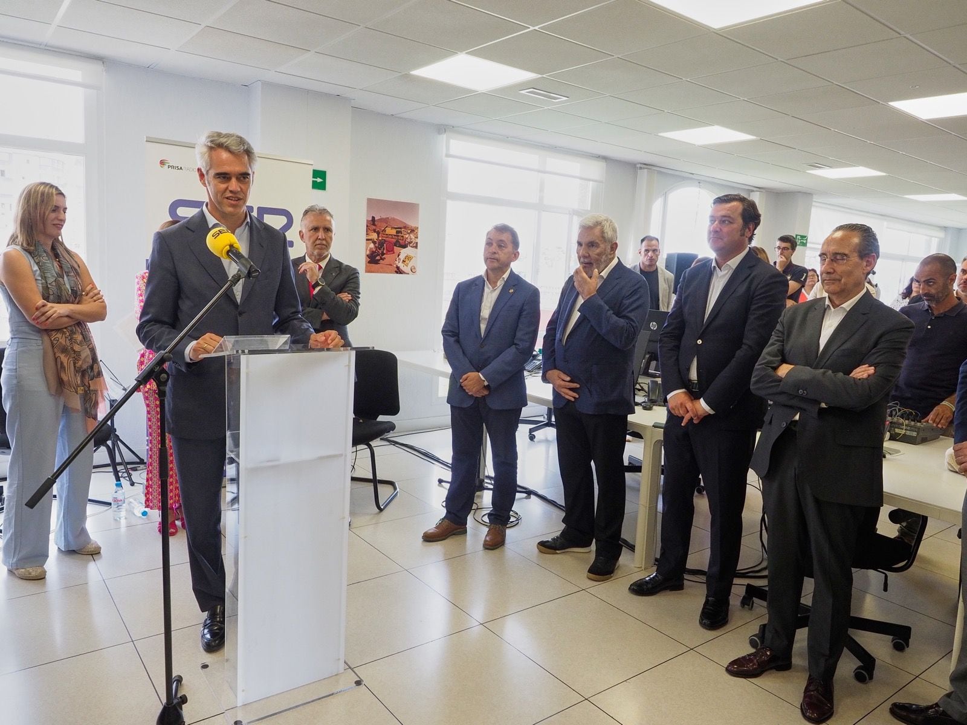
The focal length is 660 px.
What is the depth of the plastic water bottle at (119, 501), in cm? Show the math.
Edges: (118, 480), (119, 521)
Physical span ≈ 24.9 cm
Apparent span = √((119 − 118)² + (521 − 480)²) = 41 px
Distance = focal length × physical span / apparent span = 660 × 24.9 / 41 = 400.8 cm
